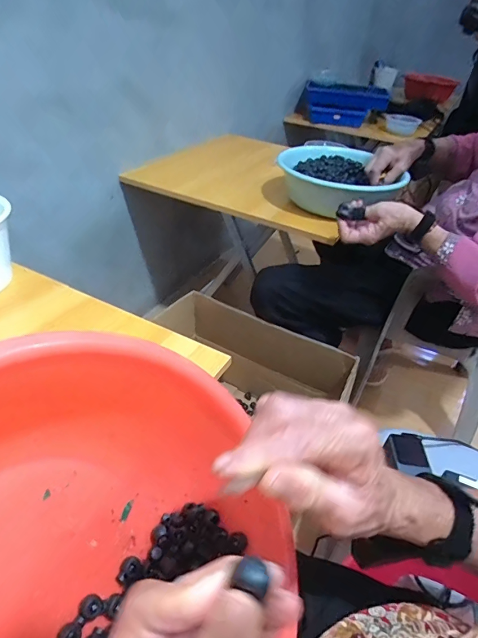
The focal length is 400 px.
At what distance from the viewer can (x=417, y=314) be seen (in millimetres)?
851

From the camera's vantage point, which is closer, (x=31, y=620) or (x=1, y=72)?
(x=31, y=620)

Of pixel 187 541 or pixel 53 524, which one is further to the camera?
pixel 187 541

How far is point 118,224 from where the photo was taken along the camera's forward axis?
1.082 meters

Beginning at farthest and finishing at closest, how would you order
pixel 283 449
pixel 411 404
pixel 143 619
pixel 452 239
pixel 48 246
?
pixel 411 404
pixel 48 246
pixel 452 239
pixel 283 449
pixel 143 619

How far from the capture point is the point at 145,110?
1.056 meters

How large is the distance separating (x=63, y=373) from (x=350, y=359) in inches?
27.66

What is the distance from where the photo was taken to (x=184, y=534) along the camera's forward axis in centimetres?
38.2

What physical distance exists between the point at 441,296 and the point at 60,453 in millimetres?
745

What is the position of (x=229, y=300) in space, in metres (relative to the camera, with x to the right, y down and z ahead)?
(-0.037, -0.073, 1.610)

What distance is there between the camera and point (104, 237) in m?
1.052

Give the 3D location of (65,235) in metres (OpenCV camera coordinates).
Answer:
(-0.408, -0.197, 0.950)

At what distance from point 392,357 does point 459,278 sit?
26.08 inches

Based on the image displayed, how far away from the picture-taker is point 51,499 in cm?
33.9

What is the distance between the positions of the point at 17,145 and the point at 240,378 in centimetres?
74.4

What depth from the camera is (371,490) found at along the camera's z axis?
0.777 feet

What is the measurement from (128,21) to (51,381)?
99.8 cm

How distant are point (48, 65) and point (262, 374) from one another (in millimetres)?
824

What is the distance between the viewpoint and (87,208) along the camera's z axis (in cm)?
99.0

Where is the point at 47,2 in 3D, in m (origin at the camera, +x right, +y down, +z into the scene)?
(-0.362, -0.596, 0.761)

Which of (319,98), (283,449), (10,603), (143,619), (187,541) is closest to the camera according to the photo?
(143,619)

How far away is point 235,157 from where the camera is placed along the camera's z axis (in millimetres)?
1208

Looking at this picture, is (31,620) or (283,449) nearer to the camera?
(283,449)
